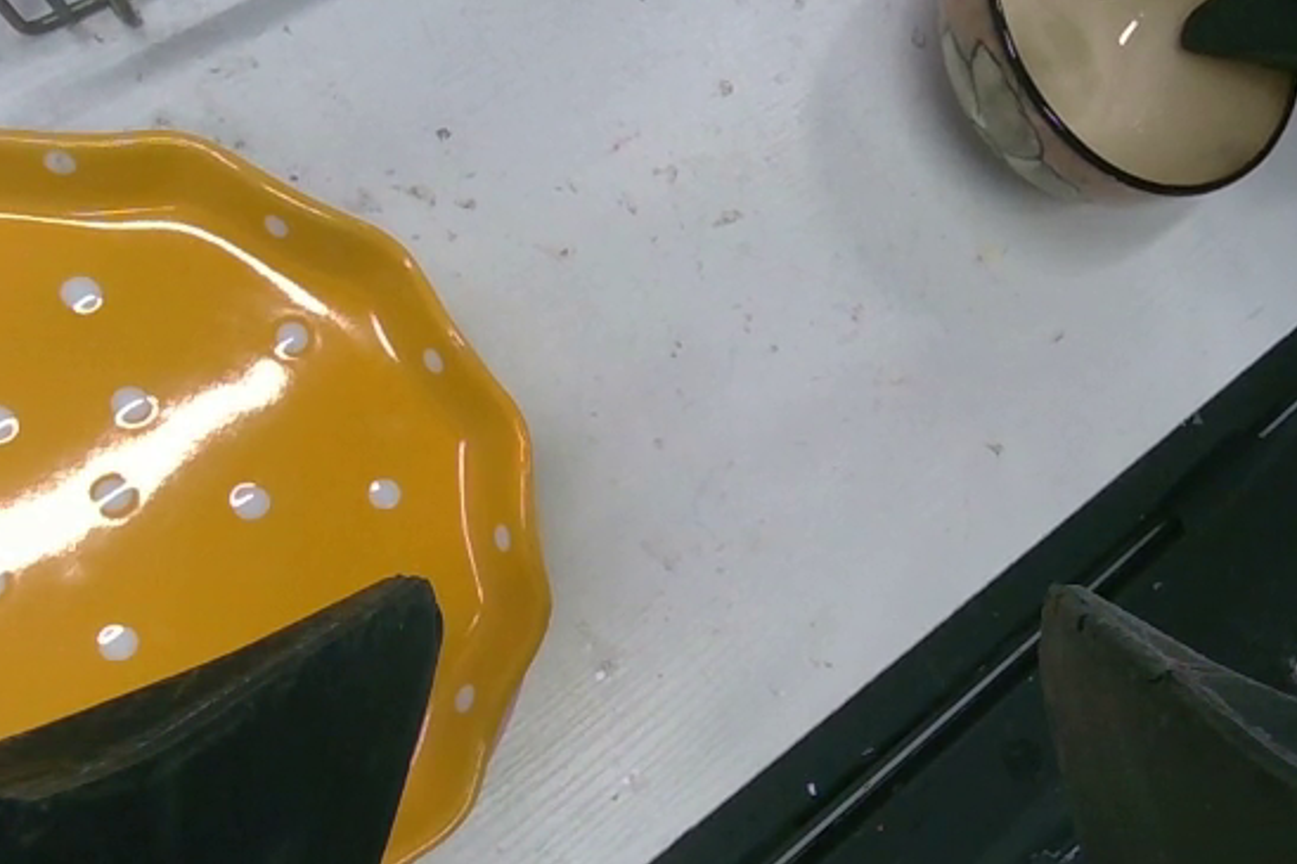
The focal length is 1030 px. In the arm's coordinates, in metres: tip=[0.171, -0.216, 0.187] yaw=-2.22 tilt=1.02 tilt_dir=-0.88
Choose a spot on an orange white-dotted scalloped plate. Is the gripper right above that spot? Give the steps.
Orange white-dotted scalloped plate: pixel (145, 417)
Where the gripper would land: (553, 588)
Offset right in the image ≈ -0.102 m
Offset up in the image ≈ 0.039 m
Image right, in the arm's axes = (cos(yaw), sin(yaw)) = (cos(-2.22), sin(-2.22)) = (-0.605, -0.797)
Image up, in the arm's axes = (-sin(yaw), cos(yaw)) = (0.797, -0.605)
Move = offset right × image right + offset up × image up = -0.102 × (-0.605, -0.797) + 0.039 × (0.797, -0.605) = (0.093, 0.058) m
New position = tip + move = (0.171, -0.216) + (0.093, 0.058) = (0.264, -0.158) m
Length of the move = √(0.093² + 0.058²) = 0.110 m
Lined up (within 0.02 m)? 0.110 ≥ 0.02, so no
